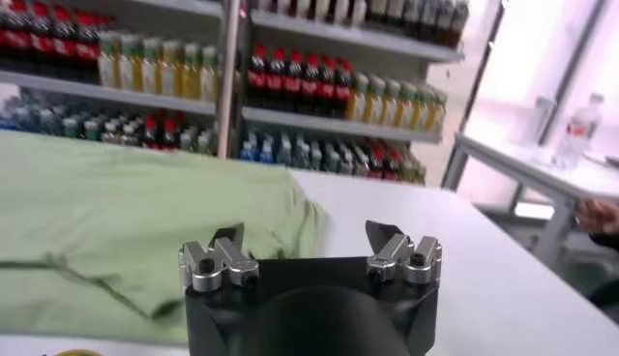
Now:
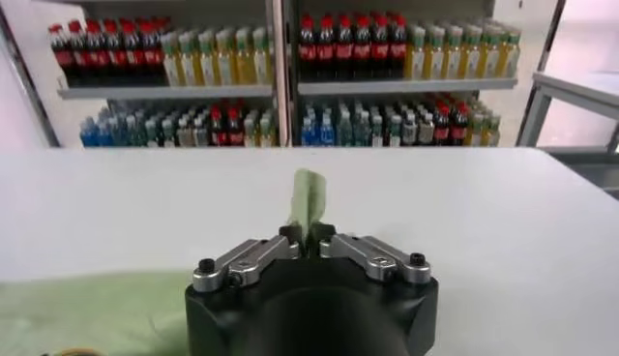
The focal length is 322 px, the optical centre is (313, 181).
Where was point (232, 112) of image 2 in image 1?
[169, 125]
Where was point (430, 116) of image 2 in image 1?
[366, 158]
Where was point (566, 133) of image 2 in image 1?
[478, 190]
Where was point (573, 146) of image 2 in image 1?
[483, 203]
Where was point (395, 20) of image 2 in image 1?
[342, 66]
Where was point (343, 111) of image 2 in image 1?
[285, 142]
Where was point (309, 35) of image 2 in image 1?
[260, 63]
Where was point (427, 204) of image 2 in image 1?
[353, 230]
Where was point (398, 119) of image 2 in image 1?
[337, 157]
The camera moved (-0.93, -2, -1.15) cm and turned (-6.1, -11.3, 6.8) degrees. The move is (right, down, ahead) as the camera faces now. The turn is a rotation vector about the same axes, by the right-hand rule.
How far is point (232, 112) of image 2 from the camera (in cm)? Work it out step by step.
Same point in image 1: (169, 125)
Lens distortion: small
Without the rotation = (169, 125) rotated by (6.1, 11.3, -6.8) degrees = (230, 107)
Shift in y = 107 - 112 = -5 px, too small to triangulate
Depth by eye: about 138.3 cm
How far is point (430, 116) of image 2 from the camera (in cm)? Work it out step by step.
Same point in image 1: (366, 158)
Lens distortion: small
Without the rotation = (366, 158) rotated by (6.1, 11.3, -6.8) degrees = (430, 110)
Shift in y = 110 - 116 = -6 px, too small to triangulate
Depth by eye: about 135.3 cm
